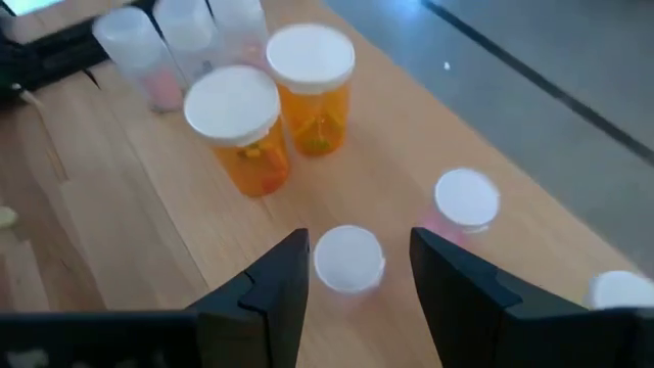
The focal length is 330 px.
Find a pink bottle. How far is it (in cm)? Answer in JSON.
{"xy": [348, 259], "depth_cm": 12.5}
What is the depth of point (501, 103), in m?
1.48
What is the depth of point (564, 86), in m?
1.53
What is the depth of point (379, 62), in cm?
25.8
